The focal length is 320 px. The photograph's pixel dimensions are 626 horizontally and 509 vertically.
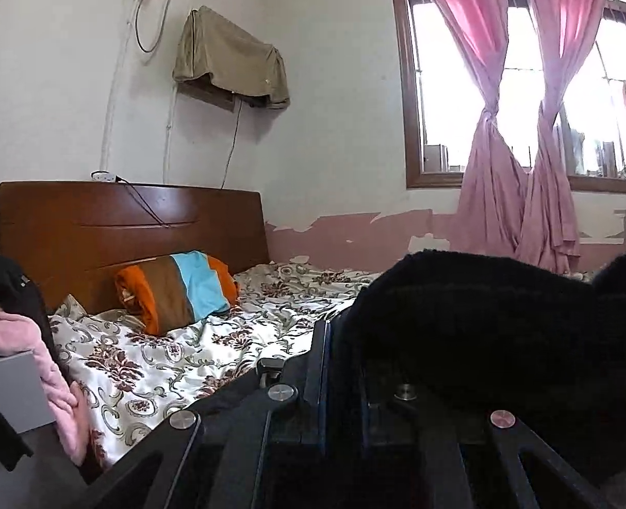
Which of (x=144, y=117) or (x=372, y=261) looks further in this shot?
(x=372, y=261)

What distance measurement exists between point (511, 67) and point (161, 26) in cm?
185.3

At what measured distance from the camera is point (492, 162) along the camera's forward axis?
4.428 ft

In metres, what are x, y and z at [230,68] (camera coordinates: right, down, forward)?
(-0.461, -0.984, 1.451)

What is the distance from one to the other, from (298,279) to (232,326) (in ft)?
2.012

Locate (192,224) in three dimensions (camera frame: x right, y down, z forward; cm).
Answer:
(-56.2, -13.8, 139.9)

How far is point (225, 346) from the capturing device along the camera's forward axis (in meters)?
0.848

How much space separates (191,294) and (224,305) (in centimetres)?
15.1

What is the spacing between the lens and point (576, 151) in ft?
3.896

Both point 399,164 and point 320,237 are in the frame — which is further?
point 320,237

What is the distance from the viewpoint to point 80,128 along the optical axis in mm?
924

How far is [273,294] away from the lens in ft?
4.905

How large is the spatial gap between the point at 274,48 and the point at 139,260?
1.595 metres

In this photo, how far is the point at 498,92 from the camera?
1.315 meters

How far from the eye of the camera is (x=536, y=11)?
105.5cm

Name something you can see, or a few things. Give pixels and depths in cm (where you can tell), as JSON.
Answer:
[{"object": "bed", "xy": [164, 354], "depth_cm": 75.2}, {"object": "black garment", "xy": [524, 318]}]

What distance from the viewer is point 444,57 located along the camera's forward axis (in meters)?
1.463

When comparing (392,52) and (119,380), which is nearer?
(119,380)
